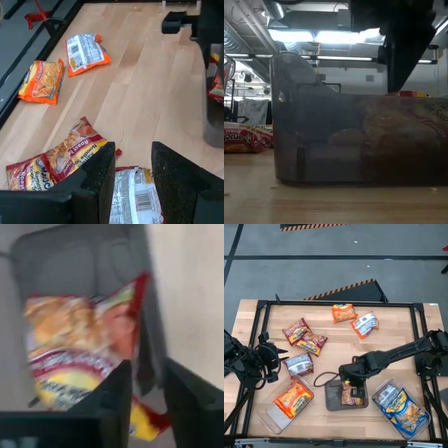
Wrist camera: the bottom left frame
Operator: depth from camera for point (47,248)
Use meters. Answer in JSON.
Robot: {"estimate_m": 0.196}
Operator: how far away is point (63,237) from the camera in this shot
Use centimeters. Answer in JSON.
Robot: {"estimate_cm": 19.2}
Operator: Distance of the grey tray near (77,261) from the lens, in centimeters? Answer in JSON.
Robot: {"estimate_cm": 19.3}
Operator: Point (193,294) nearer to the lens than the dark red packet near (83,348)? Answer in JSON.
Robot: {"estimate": false}
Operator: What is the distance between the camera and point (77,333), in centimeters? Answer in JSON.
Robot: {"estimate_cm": 14.6}
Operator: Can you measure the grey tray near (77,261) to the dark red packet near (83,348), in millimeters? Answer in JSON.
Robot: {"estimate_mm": 94}
